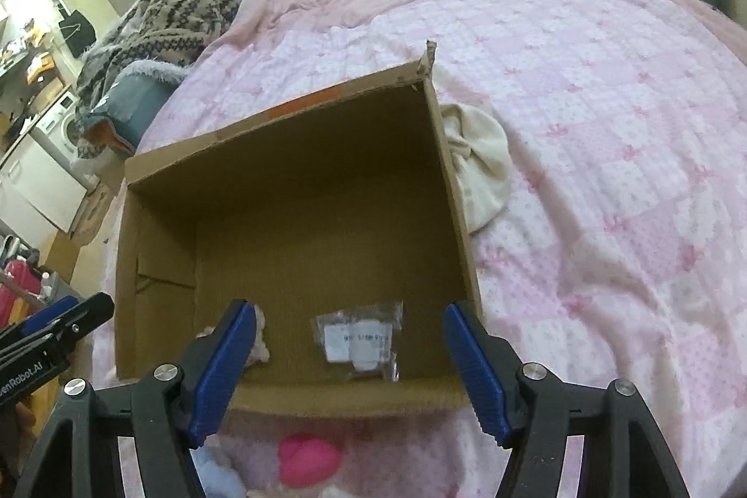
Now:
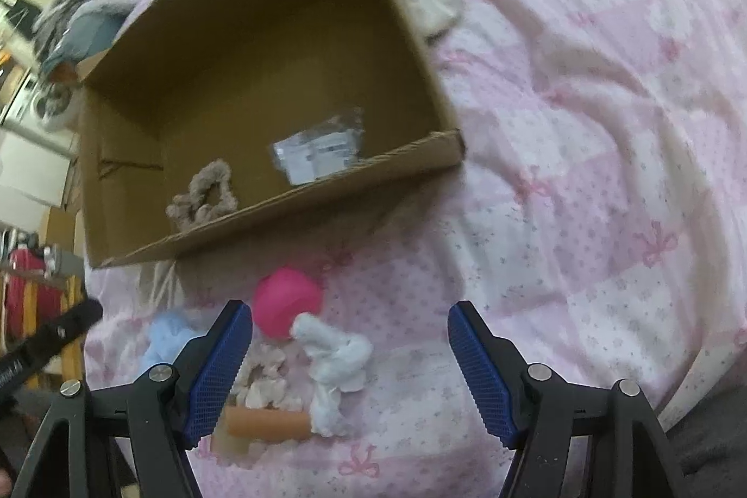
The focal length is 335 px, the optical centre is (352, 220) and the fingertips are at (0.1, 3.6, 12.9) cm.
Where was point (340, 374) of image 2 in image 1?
out of view
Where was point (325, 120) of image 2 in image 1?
[367, 304]
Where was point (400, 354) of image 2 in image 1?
out of view
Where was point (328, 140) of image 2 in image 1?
[367, 327]
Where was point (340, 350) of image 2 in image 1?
out of view
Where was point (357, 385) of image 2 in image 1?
out of view
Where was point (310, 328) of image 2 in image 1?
out of view
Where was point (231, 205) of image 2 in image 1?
[264, 356]
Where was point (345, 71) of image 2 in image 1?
[393, 260]
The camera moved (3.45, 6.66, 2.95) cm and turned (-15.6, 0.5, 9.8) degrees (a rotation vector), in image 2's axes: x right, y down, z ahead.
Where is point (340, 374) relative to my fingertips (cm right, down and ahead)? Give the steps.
Same point in image 1: out of view, so can't triangulate
Depth ~ 15.9 cm
Right of the camera ~ -0.6 cm
Down from the camera ~ 7.9 cm
Offset = (right, down, depth) - fingertips = (-0.6, 7.9, 15.9) - (0.1, 3.6, 12.9) = (-0.7, 4.3, 3.0) cm
Between the fingers? no
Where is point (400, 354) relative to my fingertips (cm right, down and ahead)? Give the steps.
Same point in image 1: out of view, so can't triangulate
Depth ~ 17.5 cm
Right of the camera ~ 2.7 cm
Down from the camera ~ 7.5 cm
Offset = (right, down, depth) - fingertips = (2.7, 7.5, 17.5) - (0.1, 3.6, 12.9) = (2.6, 3.9, 4.6) cm
Between the fingers? no
